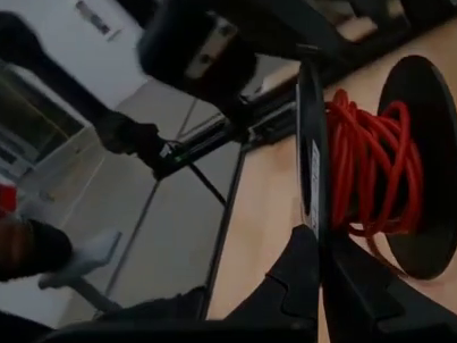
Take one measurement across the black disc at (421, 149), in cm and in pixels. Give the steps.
Real span ≈ 7.4 cm
Opposite edges: (415, 55), (431, 277)
Span in pixels = √((431 - 415)² + (277 - 55)²) = 223 px
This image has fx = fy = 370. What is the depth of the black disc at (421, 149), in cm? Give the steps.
Depth = focal length × real span / span in pixels = 370 × 7.4 / 223 = 12.3 cm
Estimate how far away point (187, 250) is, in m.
2.13
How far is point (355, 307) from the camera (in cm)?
6.9
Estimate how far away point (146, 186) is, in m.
3.12
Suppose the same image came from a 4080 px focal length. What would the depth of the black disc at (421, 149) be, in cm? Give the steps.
Depth = focal length × real span / span in pixels = 4080 × 7.4 / 223 = 135.4 cm
